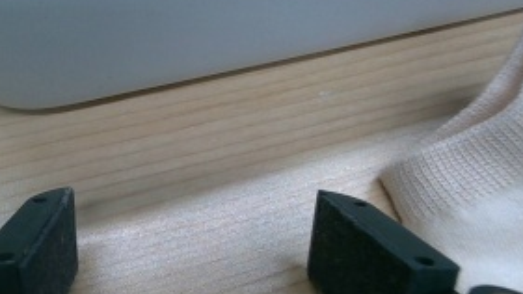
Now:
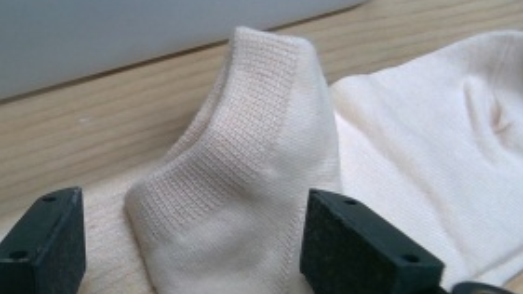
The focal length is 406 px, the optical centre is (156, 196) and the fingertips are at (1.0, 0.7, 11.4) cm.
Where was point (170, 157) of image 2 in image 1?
[448, 130]
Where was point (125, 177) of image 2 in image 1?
[375, 151]
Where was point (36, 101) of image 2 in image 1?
[273, 72]
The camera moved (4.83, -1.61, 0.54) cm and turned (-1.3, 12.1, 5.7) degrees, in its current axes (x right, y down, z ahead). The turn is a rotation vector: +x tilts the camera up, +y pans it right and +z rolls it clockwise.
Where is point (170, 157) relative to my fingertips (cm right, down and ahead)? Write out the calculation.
Match in image 1: (448, 130)
Lens distortion: small
With the camera's turn undone = (448, 130) rotated by (1.3, -12.1, -5.7) degrees = (327, 107)
Shift in x = 327 − 170 = 157 px
Pixels from centre = 327 − 156 = 171 px
Depth = (focal length × move right − pixels from centre × move ahead) / shift = (406 × 4.83 − 171 × 0.54) / 157 = (1960.98 − 92.34) / 157 = 1868.64 / 157 = 11.9 cm
Right of the camera = (x − centre x) × depth / focal length = (170 − 156) × 11.9 / 406 = 0.4 cm
Down from the camera = (y − centre y) × depth / focal length = (157 − 196) × 11.9 / 406 = -1.1 cm
From the fingertips = (right, down, depth) − fingertips = (0.4, -1.1, 11.9) − (1.0, 0.7, 11.4) = (-0.6, -1.8, 0.5) cm
Would the fingertips close on that exact spot? maybe
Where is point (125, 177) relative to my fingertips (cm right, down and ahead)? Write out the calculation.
Match in image 1: (375, 151)
Lens distortion: small
With the camera's turn undone = (375, 151) rotated by (1.3, -12.1, -5.7) degrees = (270, 130)
Shift in x = 270 − 125 = 145 px
Pixels from centre = 270 − 156 = 114 px
Depth = (focal length × move right − pixels from centre × move ahead) / shift = (406 × 4.83 − 114 × 0.54) / 145 = (1960.98 − 61.56) / 145 = 1899.42 / 145 = 13.1 cm
Right of the camera = (x − centre x) × depth / focal length = (125 − 156) × 13.1 / 406 = -1.0 cm
Down from the camera = (y − centre y) × depth / focal length = (177 − 196) × 13.1 / 406 = -0.6 cm
From the fingertips = (right, down, depth) − fingertips = (-1.0, -0.6, 13.1) − (1.0, 0.7, 11.4) = (-2.0, -1.3, 1.7) cm
Would the fingertips close on that exact spot? no
